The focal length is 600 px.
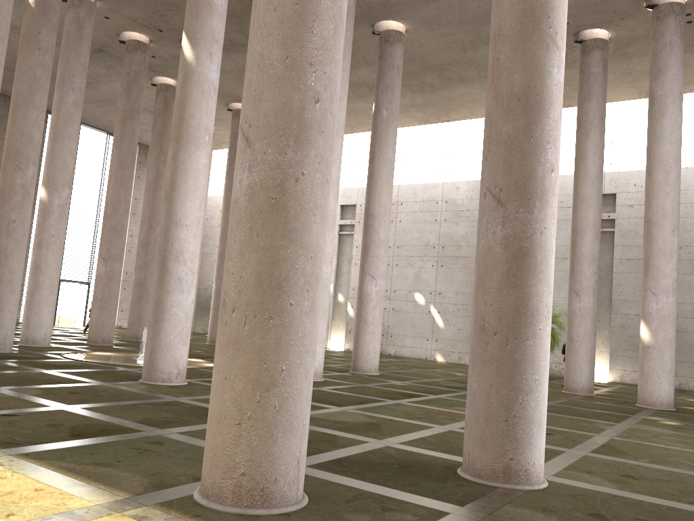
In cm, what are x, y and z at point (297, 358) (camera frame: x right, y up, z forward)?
(-38, -74, 455)

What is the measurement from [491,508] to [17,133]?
47.0 ft

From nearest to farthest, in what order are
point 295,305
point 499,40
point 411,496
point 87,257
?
point 295,305 < point 411,496 < point 499,40 < point 87,257

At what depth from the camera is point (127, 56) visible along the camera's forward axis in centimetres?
2036

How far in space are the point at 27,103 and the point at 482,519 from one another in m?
14.7

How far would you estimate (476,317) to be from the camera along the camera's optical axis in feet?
20.2

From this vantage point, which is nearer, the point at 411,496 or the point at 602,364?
the point at 411,496

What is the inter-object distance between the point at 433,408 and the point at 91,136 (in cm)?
2756

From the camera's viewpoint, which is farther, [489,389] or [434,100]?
[434,100]

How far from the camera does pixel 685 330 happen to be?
2174cm

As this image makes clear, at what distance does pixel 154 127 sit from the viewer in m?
24.0

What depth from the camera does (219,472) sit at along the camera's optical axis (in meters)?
4.41

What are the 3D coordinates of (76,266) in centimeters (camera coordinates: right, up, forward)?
(-1412, -30, 3134)

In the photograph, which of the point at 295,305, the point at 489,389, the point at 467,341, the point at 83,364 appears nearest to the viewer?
the point at 295,305

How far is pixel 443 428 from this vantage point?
8.80 meters

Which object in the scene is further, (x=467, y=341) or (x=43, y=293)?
(x=467, y=341)

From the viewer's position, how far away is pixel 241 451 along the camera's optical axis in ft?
14.3

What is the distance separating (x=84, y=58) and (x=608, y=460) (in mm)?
17375

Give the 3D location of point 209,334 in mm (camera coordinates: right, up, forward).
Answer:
(-5853, -3150, 25507)

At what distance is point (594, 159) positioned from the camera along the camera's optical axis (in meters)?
17.2

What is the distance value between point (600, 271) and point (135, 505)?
2270 centimetres

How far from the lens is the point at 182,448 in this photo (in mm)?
6141

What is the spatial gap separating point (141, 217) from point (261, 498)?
2100cm
